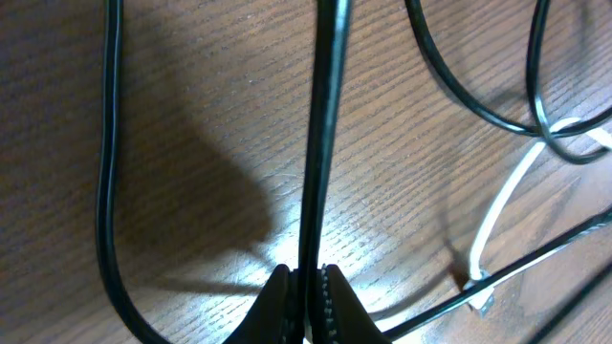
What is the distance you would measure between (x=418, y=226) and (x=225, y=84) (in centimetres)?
10.2

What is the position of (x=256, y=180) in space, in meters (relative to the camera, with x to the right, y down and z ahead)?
(-0.019, 0.003, 0.112)

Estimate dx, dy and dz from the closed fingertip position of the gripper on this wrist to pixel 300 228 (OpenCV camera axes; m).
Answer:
(-0.002, -0.012, 0.022)

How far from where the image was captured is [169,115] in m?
0.099

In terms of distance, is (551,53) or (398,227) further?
(551,53)

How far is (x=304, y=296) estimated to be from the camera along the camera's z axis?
0.278 feet

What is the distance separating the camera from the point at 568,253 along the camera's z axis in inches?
7.29

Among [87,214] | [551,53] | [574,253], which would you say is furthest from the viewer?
[574,253]

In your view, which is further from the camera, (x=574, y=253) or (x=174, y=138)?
(x=574, y=253)

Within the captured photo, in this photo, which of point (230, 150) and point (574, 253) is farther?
point (574, 253)

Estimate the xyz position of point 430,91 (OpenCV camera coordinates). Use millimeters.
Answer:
(53, -36, 135)

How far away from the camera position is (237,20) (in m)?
0.103

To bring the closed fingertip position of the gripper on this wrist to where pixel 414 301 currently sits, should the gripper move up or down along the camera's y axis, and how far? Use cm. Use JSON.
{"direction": "down", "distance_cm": 2.7}

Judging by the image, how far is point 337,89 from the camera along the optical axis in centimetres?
11.7

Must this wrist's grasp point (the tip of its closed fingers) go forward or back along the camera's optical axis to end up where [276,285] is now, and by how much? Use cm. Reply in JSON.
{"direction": "back", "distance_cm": 1.8}

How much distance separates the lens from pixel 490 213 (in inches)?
6.18

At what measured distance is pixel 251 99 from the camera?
0.354 ft

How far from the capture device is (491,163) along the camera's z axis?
153 mm

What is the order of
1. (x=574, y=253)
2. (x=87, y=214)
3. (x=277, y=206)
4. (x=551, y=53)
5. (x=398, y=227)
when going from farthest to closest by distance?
(x=574, y=253), (x=551, y=53), (x=398, y=227), (x=277, y=206), (x=87, y=214)

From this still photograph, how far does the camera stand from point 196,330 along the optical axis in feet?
0.361

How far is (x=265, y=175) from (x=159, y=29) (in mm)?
57

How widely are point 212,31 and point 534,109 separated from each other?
15.9 cm

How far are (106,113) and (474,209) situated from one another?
0.522ft

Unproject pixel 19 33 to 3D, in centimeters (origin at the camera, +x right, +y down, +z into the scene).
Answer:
(-7.8, -3.8, 8.4)

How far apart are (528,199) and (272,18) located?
0.160 meters

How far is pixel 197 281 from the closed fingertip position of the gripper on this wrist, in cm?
4.0

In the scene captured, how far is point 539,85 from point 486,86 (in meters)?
0.038
